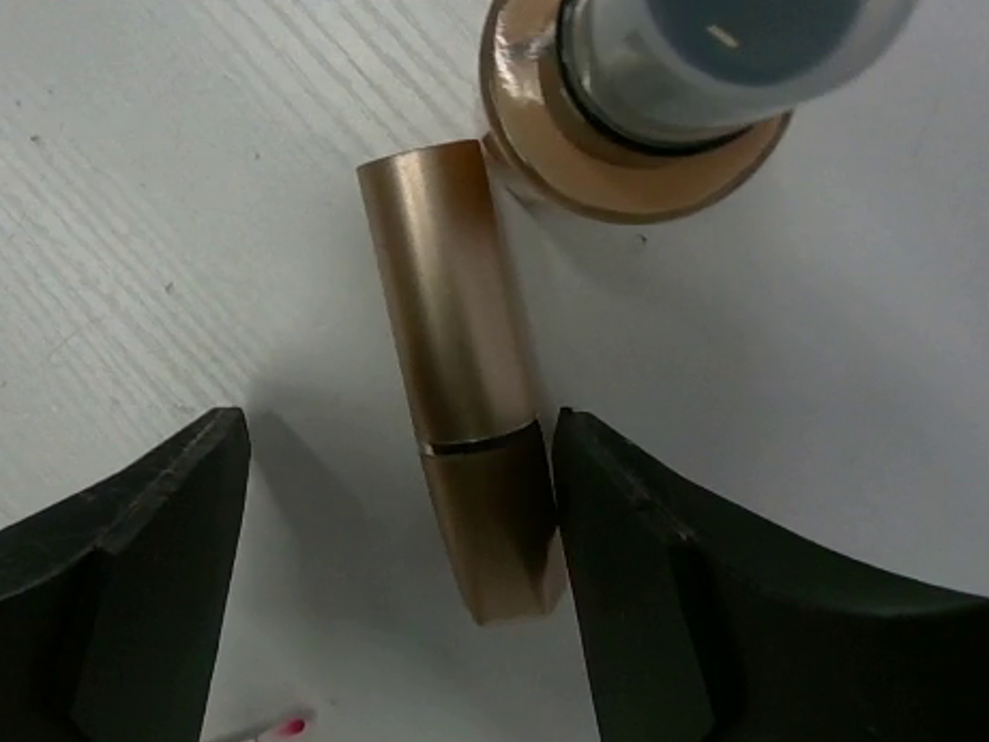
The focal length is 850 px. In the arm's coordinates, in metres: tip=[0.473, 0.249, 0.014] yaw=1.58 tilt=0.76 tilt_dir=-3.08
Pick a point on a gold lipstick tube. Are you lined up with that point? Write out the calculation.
Gold lipstick tube: pixel (464, 359)
Going straight down, the gripper lands at: (398, 419)
Error right in the image ≈ 0.011 m
Error up in the image ≈ 0.014 m
Image right, in the arm's axes = (cos(yaw), sin(yaw)) = (cos(1.58), sin(1.58)) = (-0.009, 1.000)
Image up, in the arm's axes = (-sin(yaw), cos(yaw)) = (-1.000, -0.009)
Move = error right · image right + error up · image up = 0.011 · (-0.009, 1.000) + 0.014 · (-1.000, -0.009) = (-0.014, 0.011) m
New position = tip + move = (0.473, 0.249) + (-0.014, 0.011) = (0.459, 0.260) m
Distance to move = √((-0.014)² + 0.011²) = 0.018 m
Lined up (within 0.02 m)? 0.018 < 0.02, so yes
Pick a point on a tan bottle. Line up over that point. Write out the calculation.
Tan bottle: pixel (644, 119)
Going straight down, the gripper lands at: (398, 419)
Error right in the image ≈ 0.026 m
Error up in the image ≈ 0.044 m
Image right, in the arm's axes = (cos(yaw), sin(yaw)) = (cos(1.58), sin(1.58)) = (-0.009, 1.000)
Image up, in the arm's axes = (-sin(yaw), cos(yaw)) = (-1.000, -0.009)
Move = error right · image right + error up · image up = 0.026 · (-0.009, 1.000) + 0.044 · (-1.000, -0.009) = (-0.044, 0.026) m
New position = tip + move = (0.473, 0.249) + (-0.044, 0.026) = (0.429, 0.275) m
Distance to move = √((-0.044)² + 0.026²) = 0.051 m
Lined up before the move (within 0.02 m)? 0.051 ≥ 0.02, so no
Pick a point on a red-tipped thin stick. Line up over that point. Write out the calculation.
Red-tipped thin stick: pixel (254, 740)
Going straight down, the gripper lands at: (398, 419)
Error right in the image ≈ -0.030 m
Error up in the image ≈ -0.065 m
Image right, in the arm's axes = (cos(yaw), sin(yaw)) = (cos(1.58), sin(1.58)) = (-0.009, 1.000)
Image up, in the arm's axes = (-sin(yaw), cos(yaw)) = (-1.000, -0.009)
Move = error right · image right + error up · image up = -0.030 · (-0.009, 1.000) + (-0.065) · (-1.000, -0.009) = (0.065, -0.029) m
New position = tip + move = (0.473, 0.249) + (0.065, -0.029) = (0.538, 0.220) m
Distance to move = √(0.065² + (-0.029)²) = 0.071 m
Lined up before the move (within 0.02 m)? 0.071 ≥ 0.02, so no
